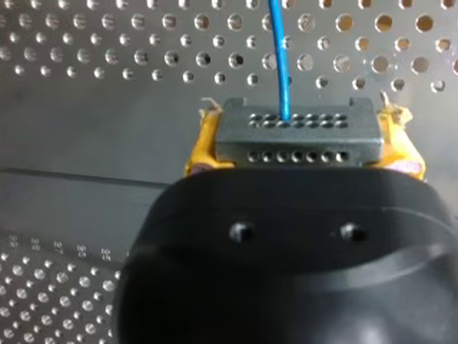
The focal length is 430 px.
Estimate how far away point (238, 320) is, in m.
0.07
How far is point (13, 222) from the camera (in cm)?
31.9
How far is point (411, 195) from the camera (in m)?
0.09
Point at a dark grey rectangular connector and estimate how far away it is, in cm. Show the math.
Pixel: (331, 135)
Edges: (218, 133), (381, 133)
Apparent span = 381 - 218 = 163 px
Actual span: about 4.7 cm
Distance = focal length * actual span / apparent span = 430 * 4.7 / 163 = 12.4 cm
